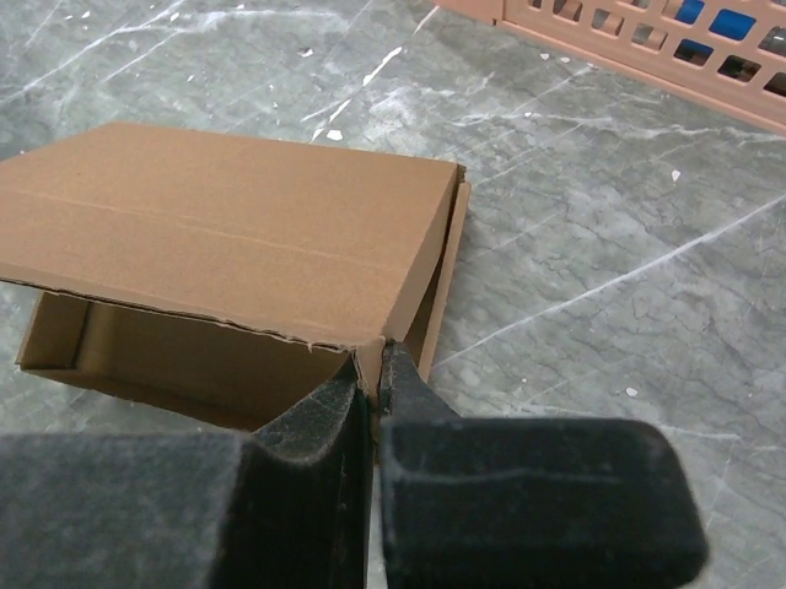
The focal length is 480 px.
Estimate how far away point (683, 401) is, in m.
0.214
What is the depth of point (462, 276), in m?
0.242
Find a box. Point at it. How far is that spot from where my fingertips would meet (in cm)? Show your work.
Where the fingertips would meet: at (392, 345), depth ≈ 14.9 cm
Box: at (214, 270), depth ≈ 14.4 cm
Forward = object depth - fingertip depth = 14.4 - 14.9 = -0.5 cm
Right of the fingertips ≈ -5.3 cm
Down from the fingertips ≈ -2.3 cm
Straight-line distance = √(forward² + right² + down²) = √((-0.5)² + (-5.3)² + (-2.3)²) = 5.8 cm
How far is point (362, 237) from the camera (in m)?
0.166
